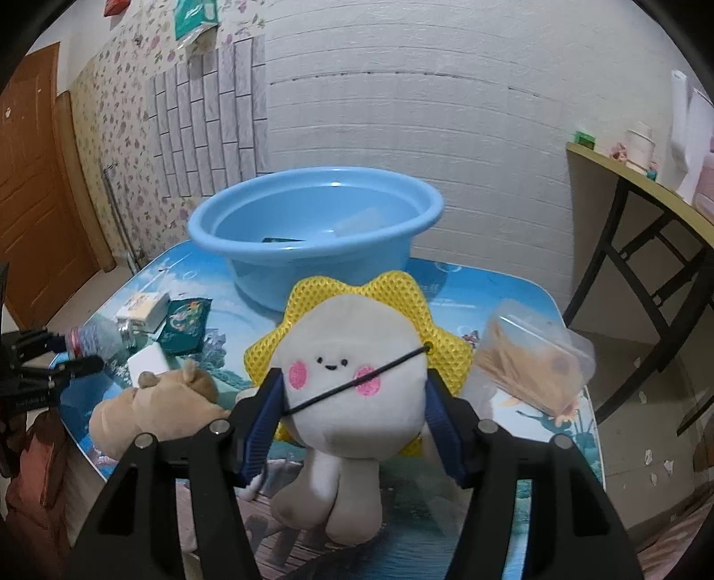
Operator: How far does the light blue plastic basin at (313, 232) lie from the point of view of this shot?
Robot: Approx. 14.5in.
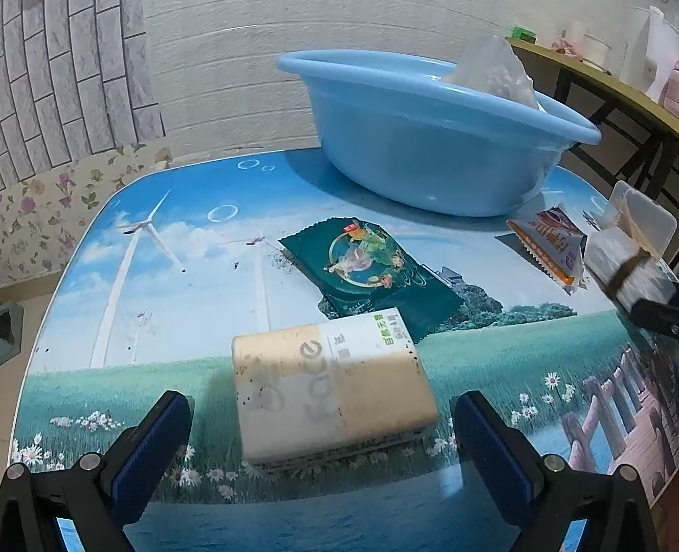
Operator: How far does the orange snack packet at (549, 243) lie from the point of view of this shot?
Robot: Approx. 6.5in.
